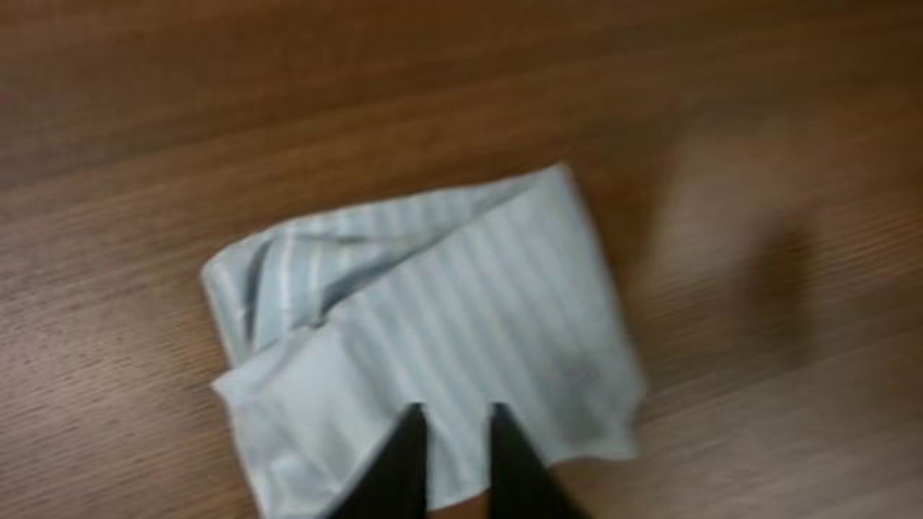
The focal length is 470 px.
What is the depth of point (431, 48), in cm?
21.2
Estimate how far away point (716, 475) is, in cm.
21.4
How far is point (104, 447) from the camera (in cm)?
17.6
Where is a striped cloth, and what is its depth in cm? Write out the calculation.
Pixel: (427, 297)
Edges: (219, 393), (618, 311)
Apparent size = √((618 - 219)² + (393 - 311)²) = 407 px
True size ≈ 17.2 cm
Depth = focal length × true size / apparent size = 470 × 17.2 / 407 = 19.9 cm
